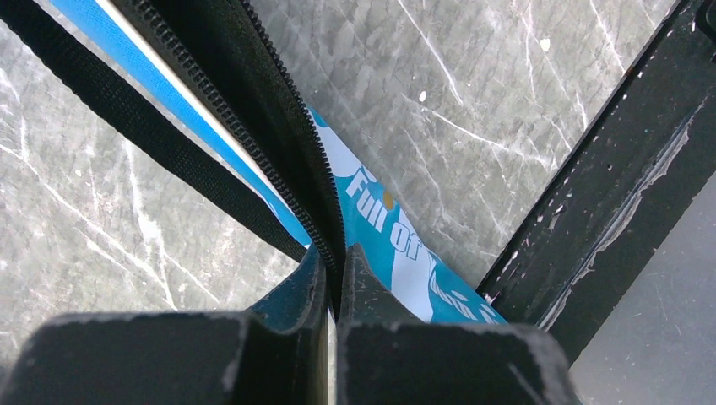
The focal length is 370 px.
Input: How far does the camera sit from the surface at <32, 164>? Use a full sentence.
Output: The camera is separated from the surface at <32, 164> by 261 mm.
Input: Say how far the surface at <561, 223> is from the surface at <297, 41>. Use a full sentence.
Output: The surface at <297, 41> lies at a distance from the surface at <561, 223> of about 265 mm.
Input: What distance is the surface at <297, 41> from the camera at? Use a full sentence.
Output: Looking through the camera, the surface at <297, 41> is about 265 mm away.
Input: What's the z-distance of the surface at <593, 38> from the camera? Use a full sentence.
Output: The z-distance from the camera to the surface at <593, 38> is 289 mm.
